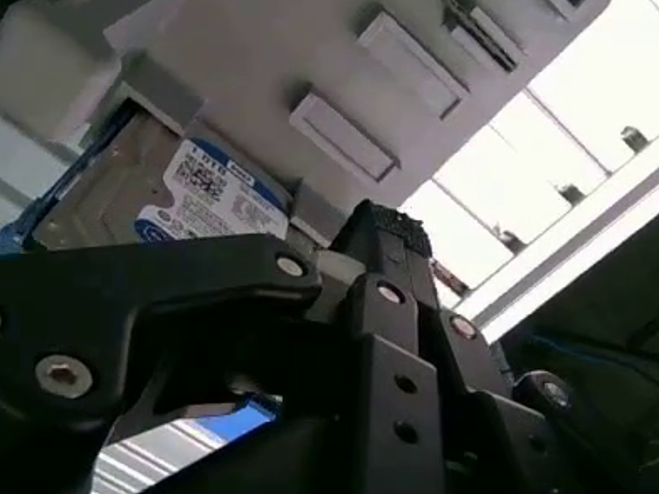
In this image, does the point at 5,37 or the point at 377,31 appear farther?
the point at 377,31

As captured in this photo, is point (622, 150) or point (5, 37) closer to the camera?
point (5, 37)

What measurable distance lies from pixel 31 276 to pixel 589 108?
30.3 cm

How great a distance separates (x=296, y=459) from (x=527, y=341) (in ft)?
4.45

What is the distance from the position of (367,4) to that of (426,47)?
32mm

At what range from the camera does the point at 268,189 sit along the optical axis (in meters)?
0.32

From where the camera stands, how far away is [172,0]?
11.17 inches

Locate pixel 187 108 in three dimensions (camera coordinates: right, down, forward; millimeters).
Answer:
(-65, -63, 309)

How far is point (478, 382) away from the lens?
10.8 centimetres

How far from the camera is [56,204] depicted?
8.33 inches

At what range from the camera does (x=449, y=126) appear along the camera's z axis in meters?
0.32

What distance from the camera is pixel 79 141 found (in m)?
0.34

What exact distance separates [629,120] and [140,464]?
377 millimetres

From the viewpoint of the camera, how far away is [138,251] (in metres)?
0.10

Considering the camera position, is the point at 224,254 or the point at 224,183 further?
the point at 224,183

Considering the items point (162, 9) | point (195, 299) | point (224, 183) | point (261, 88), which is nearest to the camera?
point (195, 299)

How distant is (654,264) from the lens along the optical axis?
50.12 inches

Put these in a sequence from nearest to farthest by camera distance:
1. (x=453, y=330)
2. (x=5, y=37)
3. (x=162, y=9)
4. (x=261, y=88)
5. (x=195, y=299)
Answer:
(x=195, y=299) → (x=453, y=330) → (x=5, y=37) → (x=162, y=9) → (x=261, y=88)

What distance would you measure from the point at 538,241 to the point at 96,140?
23.1 centimetres

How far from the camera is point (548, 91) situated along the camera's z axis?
323mm

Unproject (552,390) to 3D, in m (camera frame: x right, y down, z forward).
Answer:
(0.040, 0.026, 0.117)

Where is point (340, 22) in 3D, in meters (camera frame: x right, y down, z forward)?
(0.005, -0.100, 0.302)

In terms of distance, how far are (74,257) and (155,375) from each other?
0.071 feet
